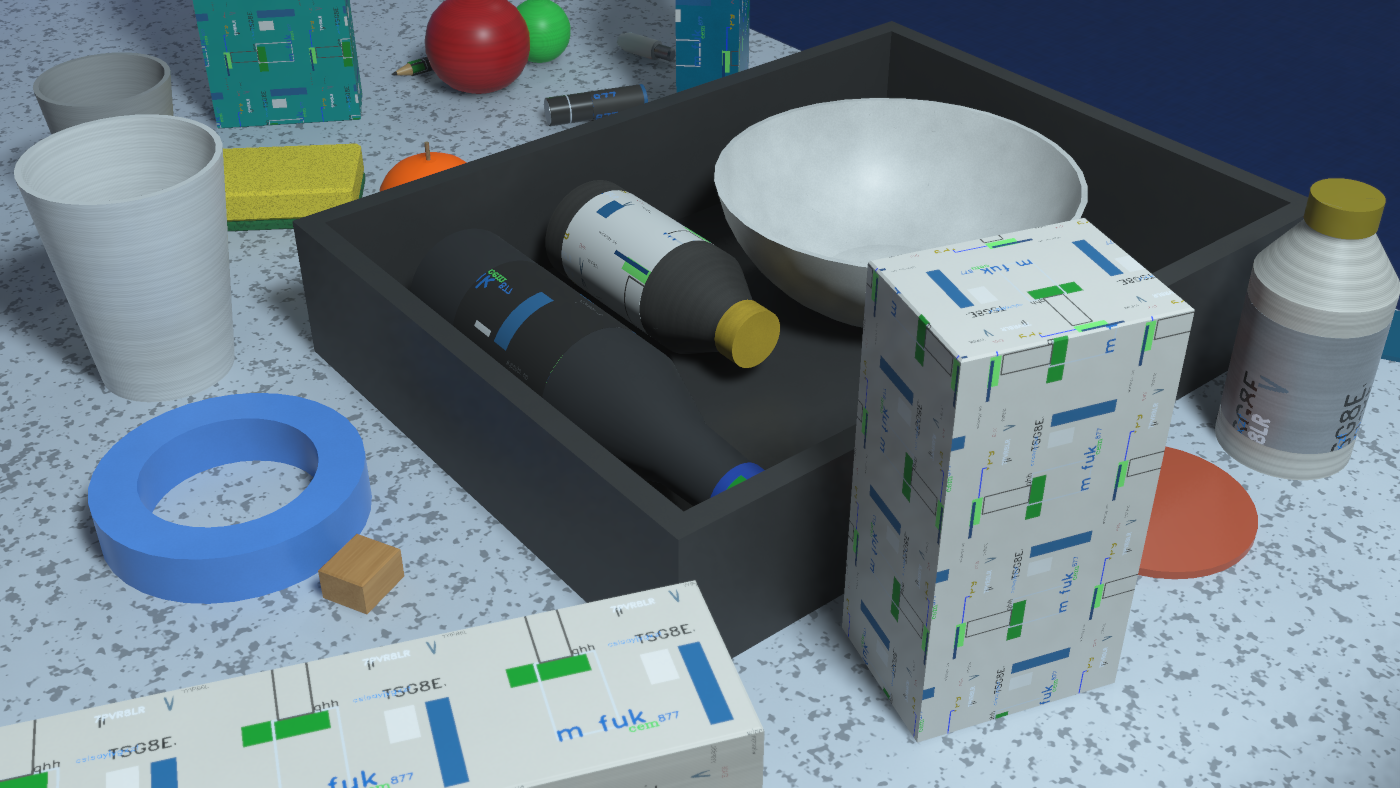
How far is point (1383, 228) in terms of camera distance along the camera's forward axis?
213.0 centimetres

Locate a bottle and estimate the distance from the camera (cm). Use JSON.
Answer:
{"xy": [658, 275], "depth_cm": 75.5}

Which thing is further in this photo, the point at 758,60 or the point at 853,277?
the point at 758,60

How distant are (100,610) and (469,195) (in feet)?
0.910

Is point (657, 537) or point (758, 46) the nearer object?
point (657, 537)

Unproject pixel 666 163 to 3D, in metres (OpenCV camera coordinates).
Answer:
(-0.019, -0.129, 0.872)

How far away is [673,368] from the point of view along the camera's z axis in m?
0.689

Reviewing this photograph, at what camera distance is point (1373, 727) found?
0.585 meters

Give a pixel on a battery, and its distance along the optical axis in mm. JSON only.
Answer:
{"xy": [592, 104], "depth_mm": 1000}

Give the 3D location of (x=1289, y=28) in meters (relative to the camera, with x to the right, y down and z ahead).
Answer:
(1.020, -0.632, 2.706)

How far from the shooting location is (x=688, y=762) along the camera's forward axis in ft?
1.086

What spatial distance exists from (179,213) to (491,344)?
150 millimetres

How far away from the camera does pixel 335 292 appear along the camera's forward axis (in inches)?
29.07

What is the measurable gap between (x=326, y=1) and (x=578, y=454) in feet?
1.601

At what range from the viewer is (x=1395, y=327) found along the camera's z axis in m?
0.805

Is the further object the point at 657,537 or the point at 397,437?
the point at 397,437

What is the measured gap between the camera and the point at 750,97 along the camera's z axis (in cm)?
89.0

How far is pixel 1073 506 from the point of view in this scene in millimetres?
536

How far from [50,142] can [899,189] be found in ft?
1.449
